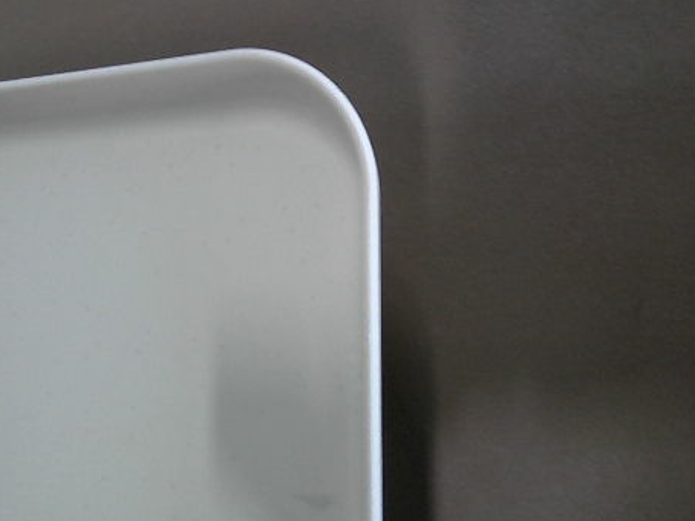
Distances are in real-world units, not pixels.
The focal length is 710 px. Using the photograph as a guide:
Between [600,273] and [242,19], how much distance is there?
6.16 inches

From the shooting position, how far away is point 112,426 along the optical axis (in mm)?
215

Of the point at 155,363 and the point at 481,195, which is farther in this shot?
the point at 481,195

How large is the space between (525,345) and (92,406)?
0.453 feet

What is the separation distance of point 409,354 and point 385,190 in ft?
0.186

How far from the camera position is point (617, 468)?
0.728 ft

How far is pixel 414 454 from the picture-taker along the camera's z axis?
0.240 meters

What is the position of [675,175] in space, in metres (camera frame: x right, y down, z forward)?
(0.099, -0.026, 0.218)

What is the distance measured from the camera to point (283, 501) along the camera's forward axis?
214mm

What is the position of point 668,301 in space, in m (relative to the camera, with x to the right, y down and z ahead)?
(0.096, 0.012, 0.219)

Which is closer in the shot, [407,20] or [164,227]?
[164,227]

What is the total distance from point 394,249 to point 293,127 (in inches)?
2.13

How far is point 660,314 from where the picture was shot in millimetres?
219

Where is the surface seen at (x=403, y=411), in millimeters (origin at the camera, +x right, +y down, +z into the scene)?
(19, 51, 242)

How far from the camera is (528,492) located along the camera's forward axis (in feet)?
0.754

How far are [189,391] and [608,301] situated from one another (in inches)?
5.20

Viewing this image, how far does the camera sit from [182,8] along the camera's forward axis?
0.890ft

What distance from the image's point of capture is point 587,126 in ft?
0.743

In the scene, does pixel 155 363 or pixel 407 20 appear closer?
pixel 155 363

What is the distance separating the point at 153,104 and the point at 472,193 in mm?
110

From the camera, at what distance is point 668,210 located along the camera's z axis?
219mm
